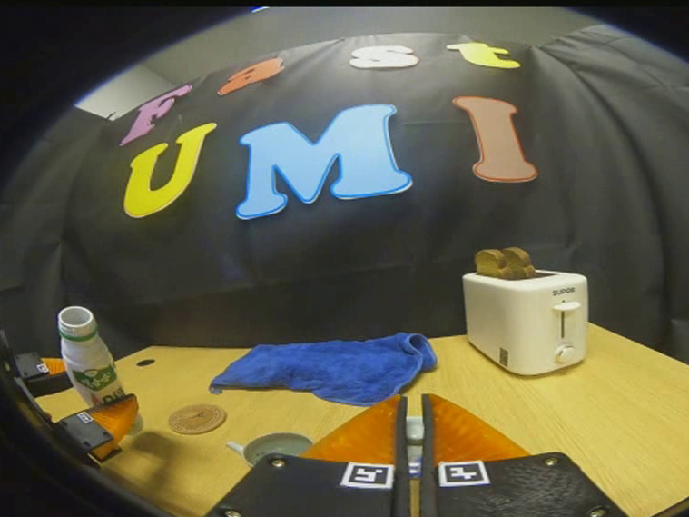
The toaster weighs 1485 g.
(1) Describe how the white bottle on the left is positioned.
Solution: The bottle is standing upright.
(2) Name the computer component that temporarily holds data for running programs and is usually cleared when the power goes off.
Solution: RAM
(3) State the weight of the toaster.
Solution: 1485 g
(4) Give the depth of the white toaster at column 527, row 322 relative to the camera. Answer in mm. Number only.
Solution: 288
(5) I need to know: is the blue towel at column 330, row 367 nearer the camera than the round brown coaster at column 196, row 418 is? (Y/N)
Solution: N.
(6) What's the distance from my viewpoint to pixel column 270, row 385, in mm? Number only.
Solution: 436
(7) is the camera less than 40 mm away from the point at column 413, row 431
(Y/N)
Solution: N.
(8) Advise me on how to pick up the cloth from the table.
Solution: Pinch a raised fold of the fabric and lift it gently straight up.
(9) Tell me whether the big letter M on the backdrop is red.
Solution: No, it isn't.
